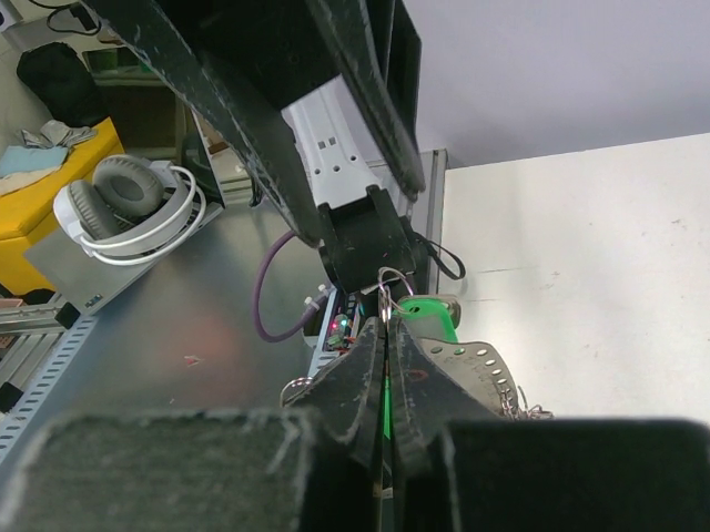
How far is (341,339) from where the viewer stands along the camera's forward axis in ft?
1.67

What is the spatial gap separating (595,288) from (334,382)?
17.01 inches

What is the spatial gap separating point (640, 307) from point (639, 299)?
0.033ft

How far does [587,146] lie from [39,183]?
7.910ft

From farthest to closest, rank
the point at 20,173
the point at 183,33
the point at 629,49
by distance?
1. the point at 20,173
2. the point at 629,49
3. the point at 183,33

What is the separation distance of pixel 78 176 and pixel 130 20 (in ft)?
8.01

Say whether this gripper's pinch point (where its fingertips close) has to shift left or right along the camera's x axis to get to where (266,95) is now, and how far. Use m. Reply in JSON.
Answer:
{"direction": "left", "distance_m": 0.046}

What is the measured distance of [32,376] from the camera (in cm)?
62.3

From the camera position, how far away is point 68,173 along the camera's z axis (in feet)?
7.47

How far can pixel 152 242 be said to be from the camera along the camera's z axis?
2.242ft

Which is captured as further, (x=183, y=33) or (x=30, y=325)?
(x=30, y=325)

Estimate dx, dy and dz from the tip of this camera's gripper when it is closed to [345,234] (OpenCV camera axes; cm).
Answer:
(-1.8, -4.6, 25.8)

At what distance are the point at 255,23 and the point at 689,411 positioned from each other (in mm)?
390

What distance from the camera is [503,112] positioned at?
2.184 feet

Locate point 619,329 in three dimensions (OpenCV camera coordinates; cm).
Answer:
(23.8, 5.7, 41.1)

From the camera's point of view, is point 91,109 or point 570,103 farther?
point 91,109

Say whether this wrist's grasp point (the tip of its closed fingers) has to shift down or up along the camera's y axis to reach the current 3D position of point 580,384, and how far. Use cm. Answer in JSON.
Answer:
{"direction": "down", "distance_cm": 8.0}

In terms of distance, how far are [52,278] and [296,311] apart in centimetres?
41.4

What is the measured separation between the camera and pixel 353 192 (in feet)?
1.38

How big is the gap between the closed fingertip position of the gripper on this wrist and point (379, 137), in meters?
0.06

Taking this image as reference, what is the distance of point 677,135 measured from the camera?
0.63 metres

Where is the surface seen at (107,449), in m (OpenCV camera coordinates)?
(-0.016, 0.012, 0.033)

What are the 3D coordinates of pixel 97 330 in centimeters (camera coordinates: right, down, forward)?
(-33.4, 8.5, 64.7)

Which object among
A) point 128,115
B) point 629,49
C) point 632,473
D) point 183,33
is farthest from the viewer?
point 128,115

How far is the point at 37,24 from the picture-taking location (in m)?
0.65

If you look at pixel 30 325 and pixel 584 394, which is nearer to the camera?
pixel 584 394

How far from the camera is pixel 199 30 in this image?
0.566 ft
